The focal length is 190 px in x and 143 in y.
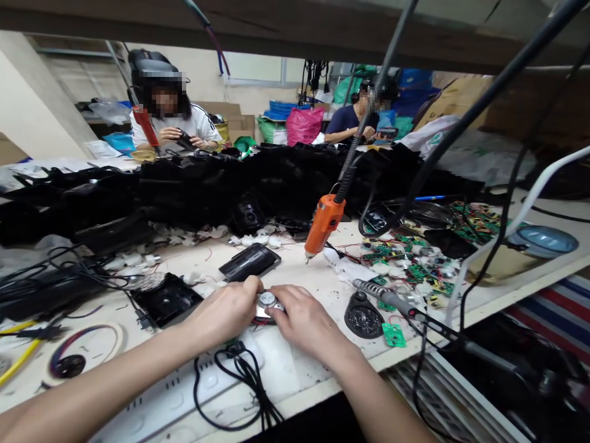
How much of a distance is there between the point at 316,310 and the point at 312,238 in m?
0.140

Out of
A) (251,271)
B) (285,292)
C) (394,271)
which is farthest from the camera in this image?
(394,271)

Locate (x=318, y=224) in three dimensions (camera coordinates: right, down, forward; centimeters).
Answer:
(3.5, 0.7, 29.1)

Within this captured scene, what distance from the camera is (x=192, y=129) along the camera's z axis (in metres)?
1.063

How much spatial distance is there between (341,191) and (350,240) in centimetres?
35.1

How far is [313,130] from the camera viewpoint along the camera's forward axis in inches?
85.77

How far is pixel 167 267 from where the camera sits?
40.7cm

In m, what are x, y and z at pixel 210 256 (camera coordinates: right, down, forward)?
(-0.200, 0.111, 0.452)

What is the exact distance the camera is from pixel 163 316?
310mm

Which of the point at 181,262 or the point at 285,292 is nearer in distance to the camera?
the point at 285,292

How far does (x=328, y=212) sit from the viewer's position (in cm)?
25.5

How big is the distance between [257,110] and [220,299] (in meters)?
3.132

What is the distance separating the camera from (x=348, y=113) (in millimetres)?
1389

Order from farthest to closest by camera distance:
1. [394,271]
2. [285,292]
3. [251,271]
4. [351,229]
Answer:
[351,229] > [394,271] > [251,271] > [285,292]

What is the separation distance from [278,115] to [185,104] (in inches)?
67.92

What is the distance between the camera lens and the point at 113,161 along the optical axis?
0.845 meters

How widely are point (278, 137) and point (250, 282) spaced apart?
105.54 inches

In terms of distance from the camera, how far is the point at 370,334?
344 millimetres

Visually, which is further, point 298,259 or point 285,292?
point 298,259

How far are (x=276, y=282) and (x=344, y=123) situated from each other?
1.534m

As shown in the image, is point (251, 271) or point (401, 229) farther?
point (401, 229)

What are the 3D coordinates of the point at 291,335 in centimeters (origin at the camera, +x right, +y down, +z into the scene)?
(-0.4, 20.0, 26.0)

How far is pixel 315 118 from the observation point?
2.146 m
